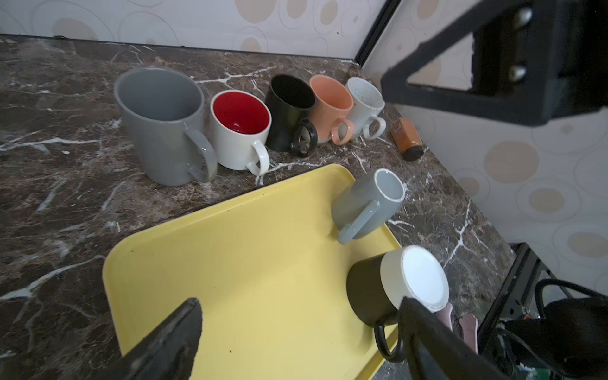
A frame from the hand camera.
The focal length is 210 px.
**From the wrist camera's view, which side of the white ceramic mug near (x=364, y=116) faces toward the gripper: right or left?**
left

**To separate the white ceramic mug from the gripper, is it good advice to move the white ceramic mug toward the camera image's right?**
yes

